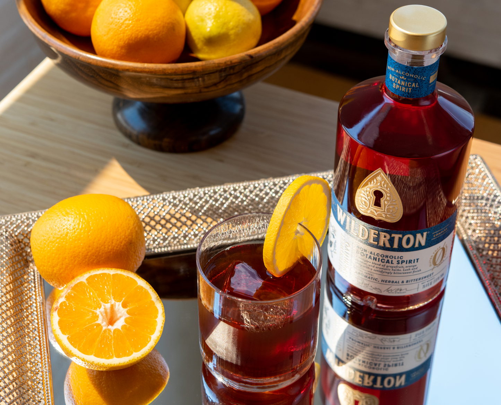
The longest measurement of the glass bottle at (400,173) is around 8 in.
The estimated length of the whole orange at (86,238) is 3 in.
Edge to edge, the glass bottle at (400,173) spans 4 in.
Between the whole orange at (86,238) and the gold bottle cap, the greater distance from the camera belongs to the whole orange.
